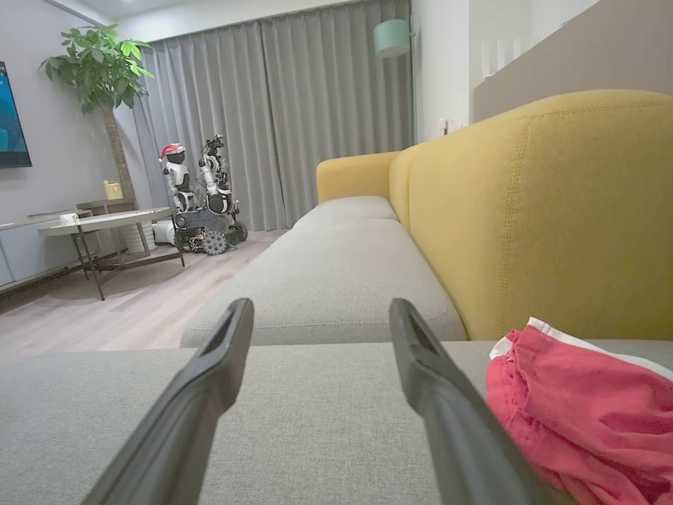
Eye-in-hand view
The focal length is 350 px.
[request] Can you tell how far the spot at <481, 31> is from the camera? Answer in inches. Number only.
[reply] 63.0
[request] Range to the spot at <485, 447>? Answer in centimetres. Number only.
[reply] 6.0
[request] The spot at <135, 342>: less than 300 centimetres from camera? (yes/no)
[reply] yes
